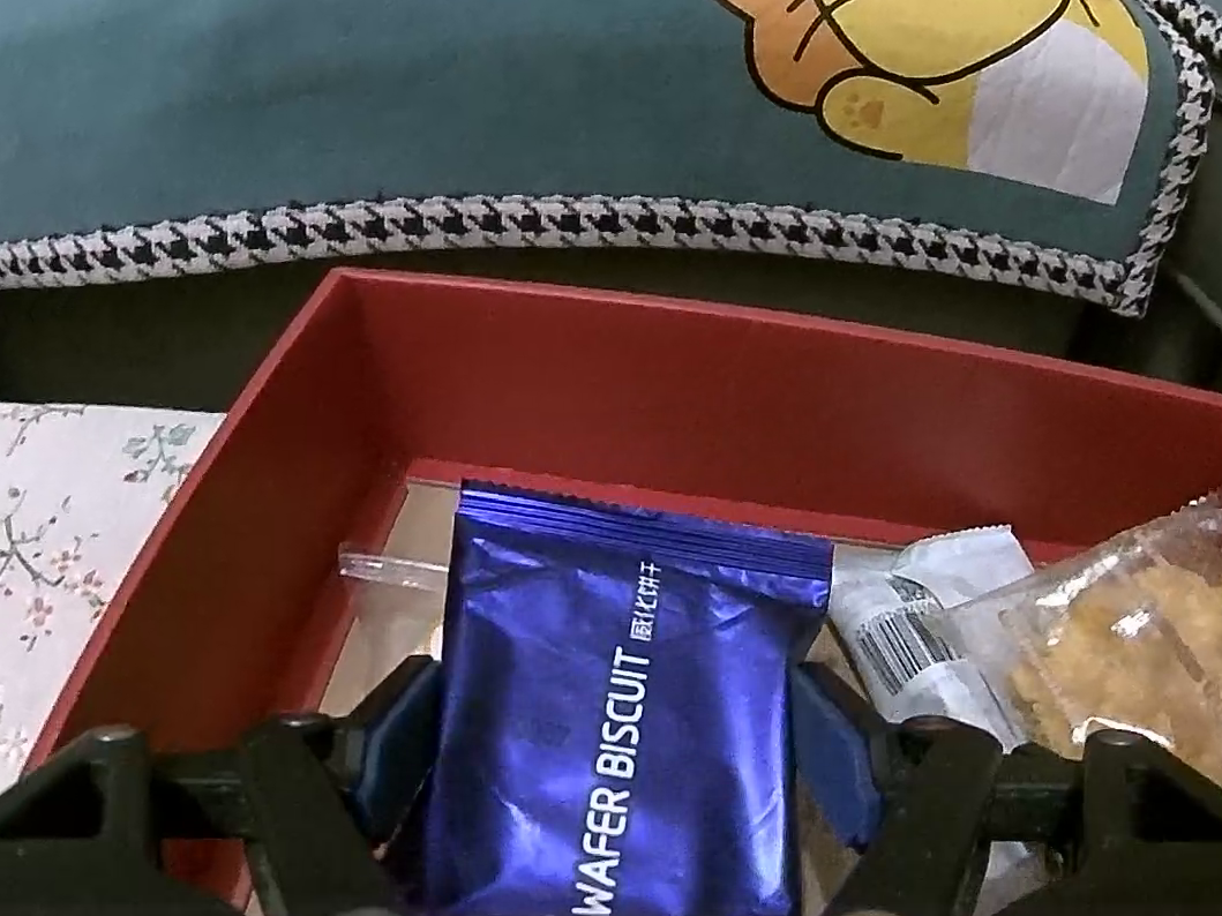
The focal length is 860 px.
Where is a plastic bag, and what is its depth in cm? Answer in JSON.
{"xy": [1176, 632], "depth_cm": 14.8}
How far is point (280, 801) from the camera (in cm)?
8.0
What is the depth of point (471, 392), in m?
0.24
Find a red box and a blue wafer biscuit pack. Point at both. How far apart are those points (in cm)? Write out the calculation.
Red box: pixel (740, 413), depth ≈ 23.1 cm
Blue wafer biscuit pack: pixel (612, 763), depth ≈ 13.6 cm
Offset in the image plane ≈ 7.3 cm
Depth offset = 23.1 − 13.6 = 9.5 cm
Straight-line distance = √(offset in the image plane² + depth offset²) = √(7.3² + 9.5²) = 12.0 cm
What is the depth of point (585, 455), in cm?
25.0
